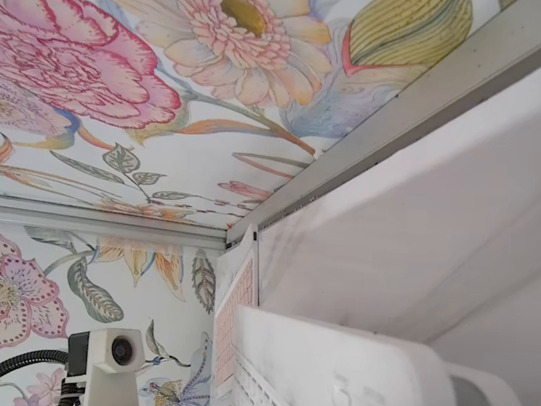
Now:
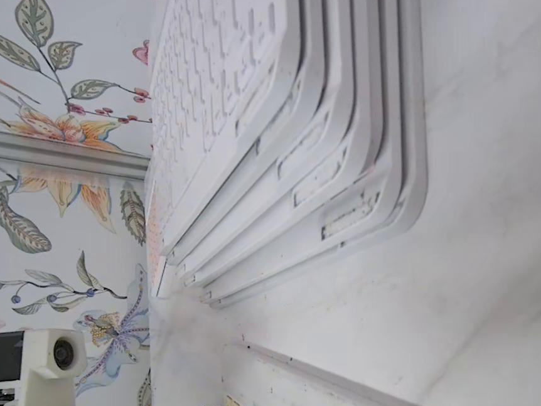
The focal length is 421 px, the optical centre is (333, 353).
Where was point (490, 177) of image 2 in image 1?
out of view
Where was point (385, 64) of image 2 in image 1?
out of view
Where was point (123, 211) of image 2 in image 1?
[194, 278]
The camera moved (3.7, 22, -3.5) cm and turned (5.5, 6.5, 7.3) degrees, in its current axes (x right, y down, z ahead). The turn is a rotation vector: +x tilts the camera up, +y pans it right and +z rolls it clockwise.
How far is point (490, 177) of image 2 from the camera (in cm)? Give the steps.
Match in image 1: out of view, so can't triangulate
Depth ≈ 10.8 cm
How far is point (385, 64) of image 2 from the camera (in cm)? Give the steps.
Match in image 1: out of view, so can't triangulate
Depth ≈ 12.5 cm
